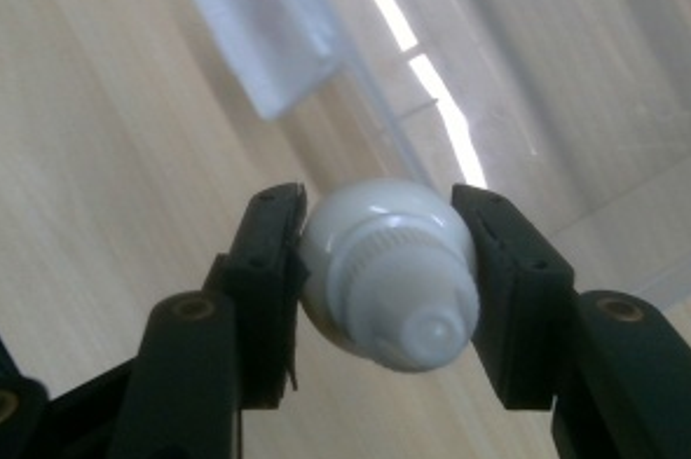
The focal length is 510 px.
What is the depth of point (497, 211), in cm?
9.3
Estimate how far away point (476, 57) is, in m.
0.273
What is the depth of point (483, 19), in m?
0.272
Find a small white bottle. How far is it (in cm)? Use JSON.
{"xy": [387, 254], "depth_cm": 7.5}
